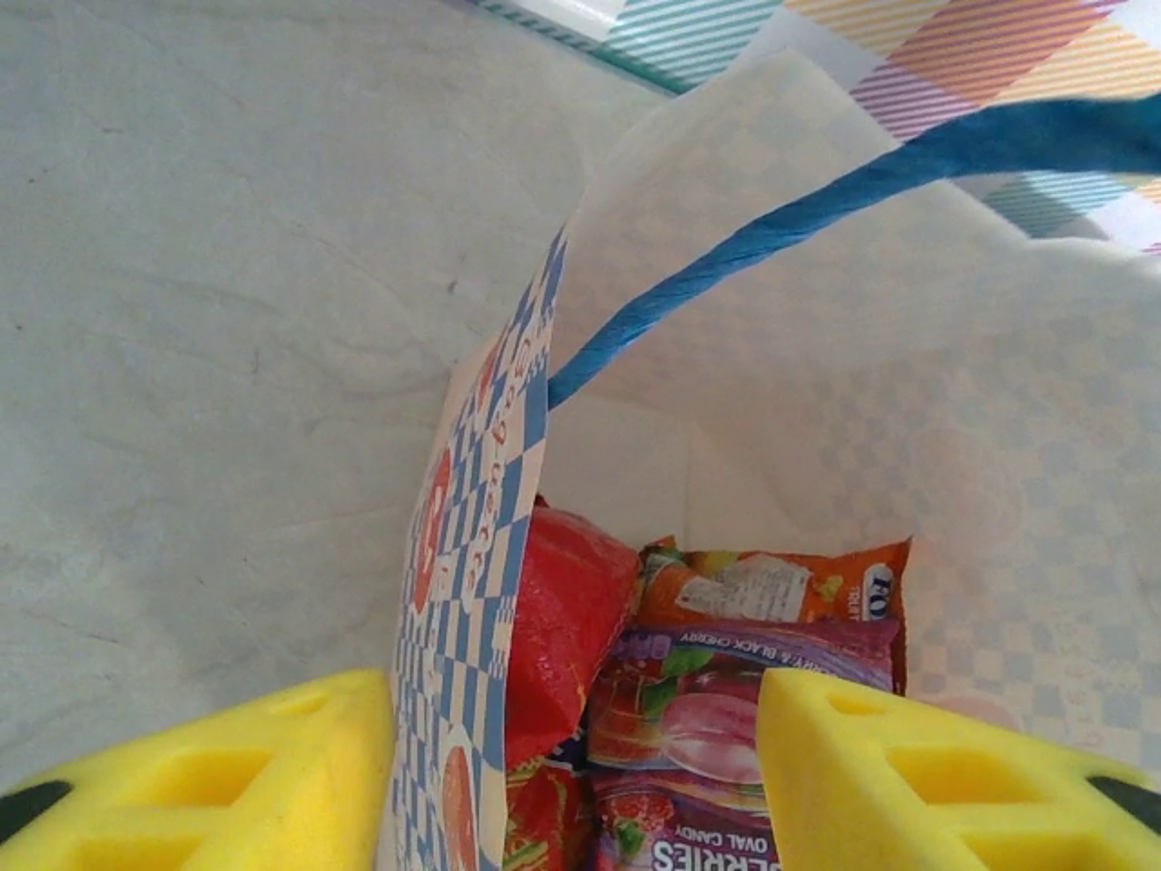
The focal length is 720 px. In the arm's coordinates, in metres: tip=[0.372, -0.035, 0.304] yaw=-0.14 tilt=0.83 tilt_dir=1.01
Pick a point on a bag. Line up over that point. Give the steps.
Bag: at (933, 376)
Spot straight below the gripper: (334, 663)
Error right in the image ≈ 0.195 m
Error up in the image ≈ 0.107 m
Image right, in the arm's axes = (cos(yaw), sin(yaw)) = (cos(-0.14), sin(-0.14)) = (0.990, -0.140)
Image up, in the arm's axes = (-sin(yaw), cos(yaw)) = (0.140, 0.990)
Move = error right · image right + error up · image up = 0.195 · (0.990, -0.140) + 0.107 · (0.140, 0.990) = (0.208, 0.079) m
New position = tip + move = (0.372, -0.035) + (0.208, 0.079) = (0.580, 0.044) m
Distance to move = √(0.208² + 0.079²) = 0.222 m
Lined up to begin with (within 0.02 m)? 0.222 ≥ 0.02, so no
